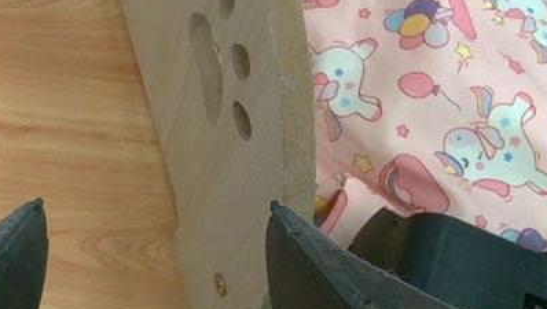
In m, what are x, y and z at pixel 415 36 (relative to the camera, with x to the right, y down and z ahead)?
(0.070, -0.060, 0.318)

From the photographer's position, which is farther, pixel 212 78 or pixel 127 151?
pixel 127 151

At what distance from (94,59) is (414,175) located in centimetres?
26.5

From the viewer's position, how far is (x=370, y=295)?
0.308ft

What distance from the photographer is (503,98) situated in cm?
31.3

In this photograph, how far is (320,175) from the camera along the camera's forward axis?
0.312m

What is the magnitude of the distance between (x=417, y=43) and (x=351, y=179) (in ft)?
0.259

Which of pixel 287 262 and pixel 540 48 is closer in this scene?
pixel 287 262

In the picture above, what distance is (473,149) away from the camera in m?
0.310

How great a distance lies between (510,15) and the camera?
348 millimetres

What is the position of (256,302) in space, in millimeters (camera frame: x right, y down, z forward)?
(-8, 63, 256)

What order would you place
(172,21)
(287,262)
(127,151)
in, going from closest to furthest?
(287,262) < (172,21) < (127,151)

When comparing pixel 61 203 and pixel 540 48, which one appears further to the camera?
pixel 61 203

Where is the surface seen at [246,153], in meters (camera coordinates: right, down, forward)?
(-0.011, -0.001, 0.232)

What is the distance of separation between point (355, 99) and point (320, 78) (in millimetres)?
21

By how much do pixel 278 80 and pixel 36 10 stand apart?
1.082 ft

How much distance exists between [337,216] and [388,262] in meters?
0.085

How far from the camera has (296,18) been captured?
0.635ft

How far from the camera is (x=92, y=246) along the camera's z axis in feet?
1.268

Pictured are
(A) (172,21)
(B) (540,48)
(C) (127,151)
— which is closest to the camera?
(A) (172,21)

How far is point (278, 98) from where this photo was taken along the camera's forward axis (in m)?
0.197

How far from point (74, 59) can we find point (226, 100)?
0.794 ft

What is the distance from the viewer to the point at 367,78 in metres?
0.318
